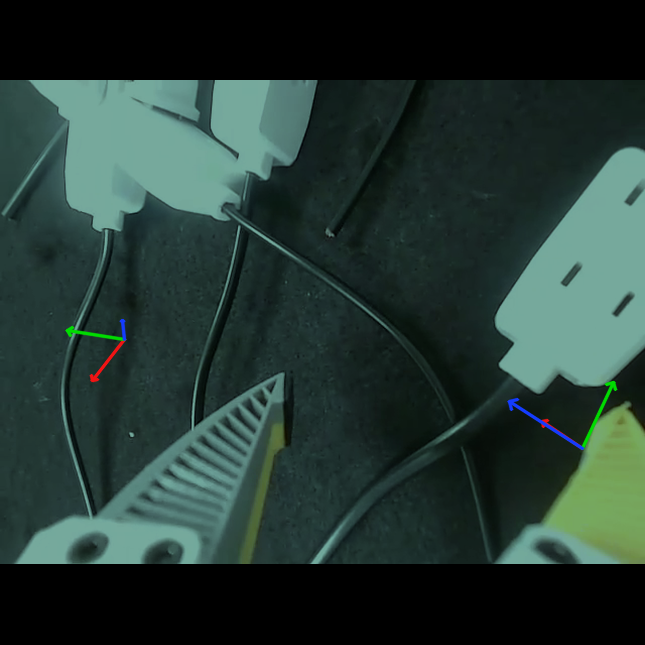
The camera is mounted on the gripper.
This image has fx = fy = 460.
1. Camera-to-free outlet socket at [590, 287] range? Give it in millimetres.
106
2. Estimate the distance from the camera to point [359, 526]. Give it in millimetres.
140
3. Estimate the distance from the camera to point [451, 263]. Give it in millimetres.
135
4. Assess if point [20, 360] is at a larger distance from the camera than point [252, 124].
Yes.
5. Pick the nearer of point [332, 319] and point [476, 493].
point [476, 493]
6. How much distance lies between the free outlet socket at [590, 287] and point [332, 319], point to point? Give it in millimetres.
72
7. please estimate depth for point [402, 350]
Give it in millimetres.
139
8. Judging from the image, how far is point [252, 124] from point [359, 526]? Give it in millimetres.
126
